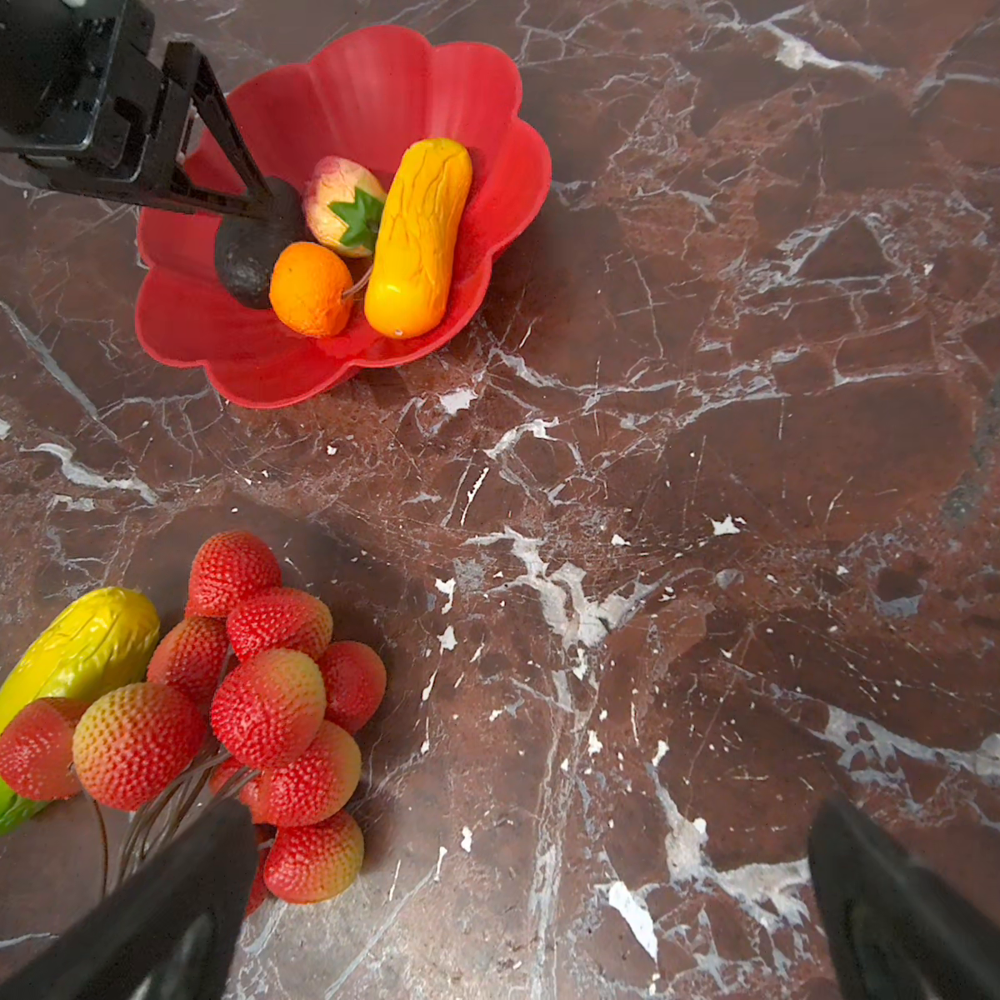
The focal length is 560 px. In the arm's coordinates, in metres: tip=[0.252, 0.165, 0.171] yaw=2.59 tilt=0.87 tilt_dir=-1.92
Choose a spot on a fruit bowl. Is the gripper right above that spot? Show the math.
Fruit bowl: at (382, 92)
Going straight down, the gripper lands at: (607, 773)
Gap right in the image ≈ -0.122 m
Gap up in the image ≈ 0.386 m
Image right, in the arm's axes = (cos(yaw), sin(yaw)) = (cos(2.59), sin(2.59)) = (-0.852, 0.524)
Image up, in the arm's axes = (-sin(yaw), cos(yaw)) = (-0.524, -0.852)
Move = gap right × image right + gap up × image up = -0.122 × (-0.852, 0.524) + 0.386 × (-0.524, -0.852) = (-0.098, -0.393) m
Target = tip + move = (0.252, 0.165) + (-0.098, -0.393) = (0.154, -0.228) m
Length of the move = √((-0.098)² + (-0.393)²) = 0.405 m
Lined up (within 0.02 m)? 0.405 ≥ 0.02, so no
